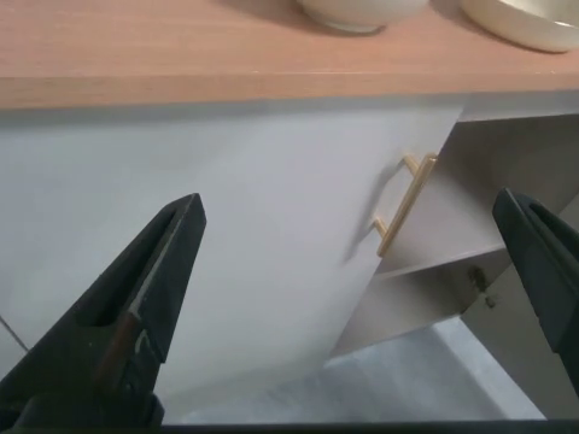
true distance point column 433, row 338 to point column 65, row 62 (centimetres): 98.3
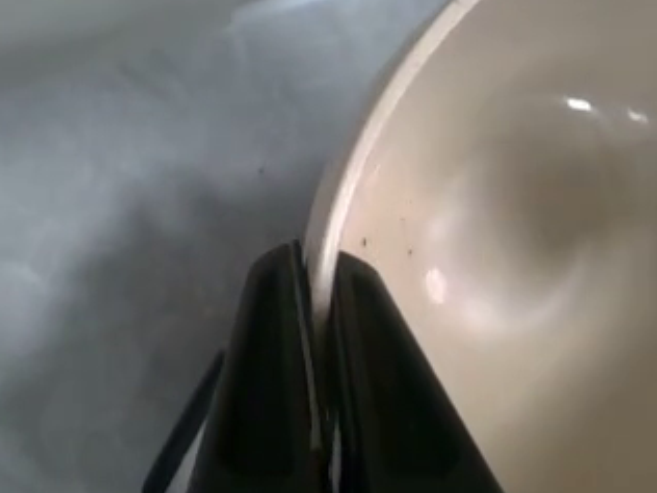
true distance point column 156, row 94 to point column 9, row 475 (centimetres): 39.7
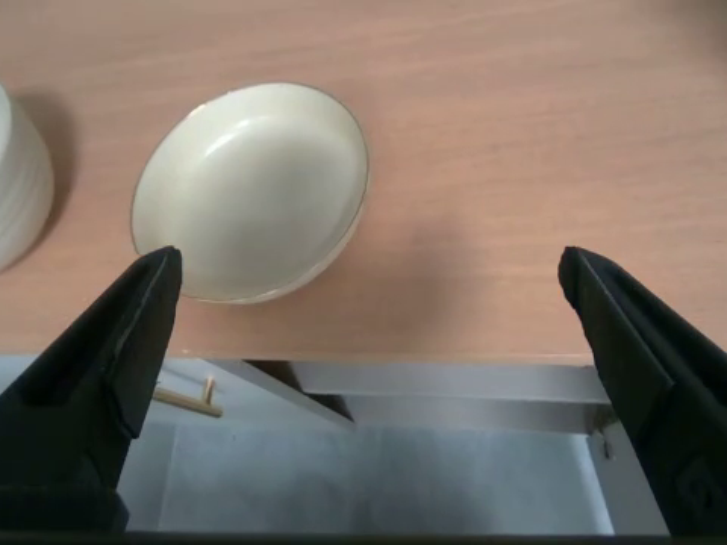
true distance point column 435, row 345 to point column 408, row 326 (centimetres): 1.5
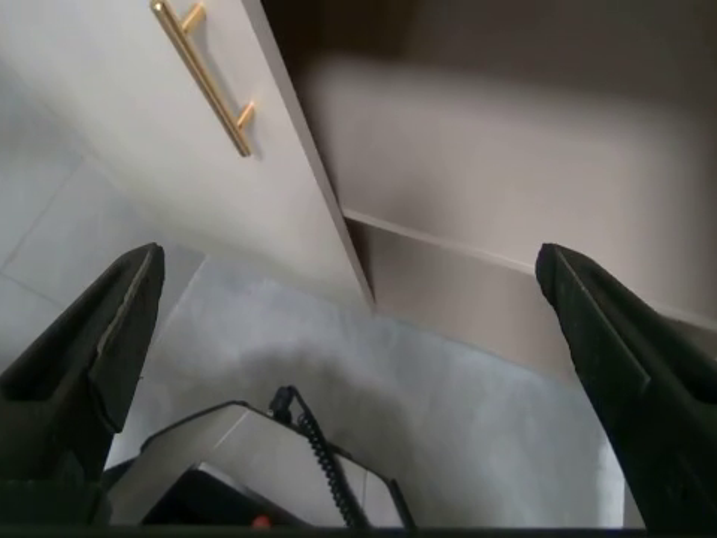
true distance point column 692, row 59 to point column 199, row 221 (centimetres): 63.2
